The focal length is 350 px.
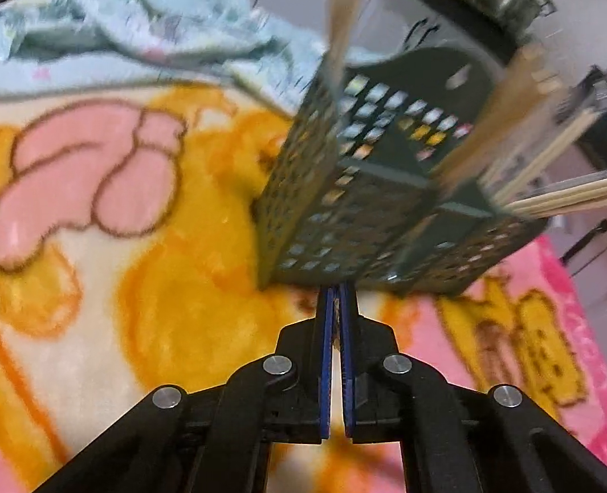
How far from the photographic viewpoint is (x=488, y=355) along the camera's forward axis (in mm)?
255

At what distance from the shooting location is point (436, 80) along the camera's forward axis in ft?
0.606

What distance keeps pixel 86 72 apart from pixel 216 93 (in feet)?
0.435

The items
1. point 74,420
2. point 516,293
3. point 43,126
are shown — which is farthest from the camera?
point 516,293

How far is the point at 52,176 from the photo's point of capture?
0.621ft

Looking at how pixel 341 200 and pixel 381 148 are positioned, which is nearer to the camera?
pixel 341 200

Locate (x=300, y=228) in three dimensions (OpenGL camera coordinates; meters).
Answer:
(-0.002, 0.009, -0.176)

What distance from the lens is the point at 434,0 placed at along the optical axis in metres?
0.782

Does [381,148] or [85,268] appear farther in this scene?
[381,148]

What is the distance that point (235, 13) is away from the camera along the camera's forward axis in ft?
1.059

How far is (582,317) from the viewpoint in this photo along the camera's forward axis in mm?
362

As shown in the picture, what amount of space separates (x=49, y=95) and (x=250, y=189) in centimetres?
20.2

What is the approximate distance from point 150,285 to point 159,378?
0.053m

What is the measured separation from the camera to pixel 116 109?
247 millimetres

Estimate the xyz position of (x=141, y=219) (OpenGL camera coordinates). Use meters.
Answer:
(-0.102, 0.015, -0.204)

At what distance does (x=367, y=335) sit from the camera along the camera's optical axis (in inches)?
3.68

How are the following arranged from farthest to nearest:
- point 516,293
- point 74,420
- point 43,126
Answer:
1. point 516,293
2. point 43,126
3. point 74,420

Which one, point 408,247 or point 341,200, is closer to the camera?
point 341,200

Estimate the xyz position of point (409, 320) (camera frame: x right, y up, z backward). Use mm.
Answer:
(76, -55, -245)

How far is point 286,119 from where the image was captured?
0.330 metres

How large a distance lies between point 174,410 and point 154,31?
0.370m

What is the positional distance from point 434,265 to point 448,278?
0.035 m

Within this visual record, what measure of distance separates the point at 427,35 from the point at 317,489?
1.055 m
